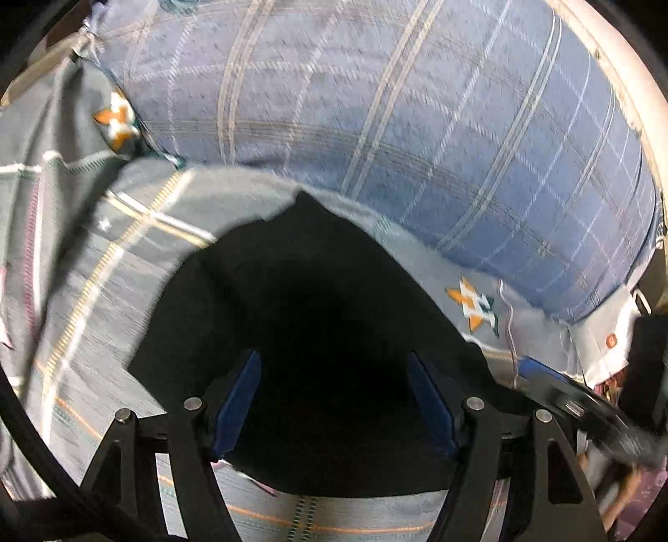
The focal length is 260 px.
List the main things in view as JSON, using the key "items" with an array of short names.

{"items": ["black cloth", "blue plaid fabric", "grey striped fabric", "star-shaped patches", "black gripper fingers with blue pads", "black cable"]}

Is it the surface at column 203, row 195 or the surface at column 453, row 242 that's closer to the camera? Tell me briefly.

That would be the surface at column 203, row 195.

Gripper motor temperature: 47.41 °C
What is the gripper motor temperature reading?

47.41 °C

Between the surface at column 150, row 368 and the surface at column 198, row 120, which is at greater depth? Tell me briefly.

Looks like the surface at column 198, row 120.

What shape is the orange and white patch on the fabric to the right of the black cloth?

A star

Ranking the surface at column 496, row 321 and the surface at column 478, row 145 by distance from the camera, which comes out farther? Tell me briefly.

The more distant is the surface at column 496, row 321.

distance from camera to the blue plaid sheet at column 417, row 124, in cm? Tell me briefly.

Depth: 21.6 cm.

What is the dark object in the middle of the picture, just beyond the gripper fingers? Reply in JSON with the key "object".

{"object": "black cloth"}

